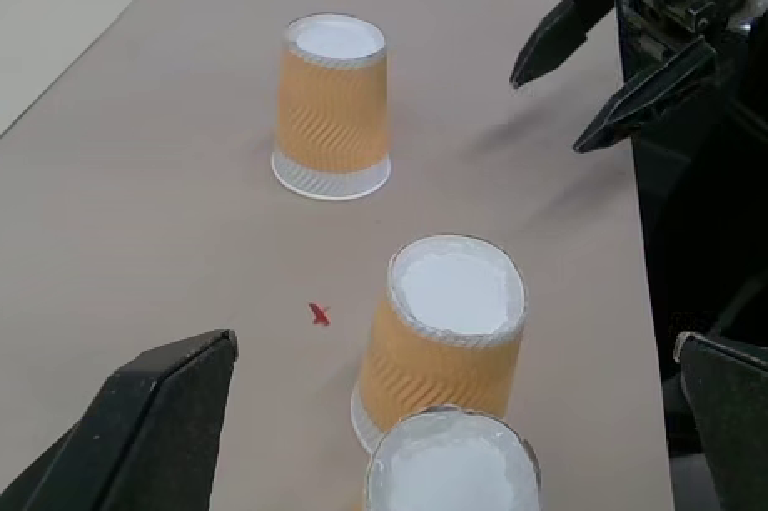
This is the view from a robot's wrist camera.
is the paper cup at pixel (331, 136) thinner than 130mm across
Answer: yes
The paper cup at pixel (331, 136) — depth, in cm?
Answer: 35.6cm
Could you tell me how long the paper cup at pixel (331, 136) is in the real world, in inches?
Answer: 3.9in
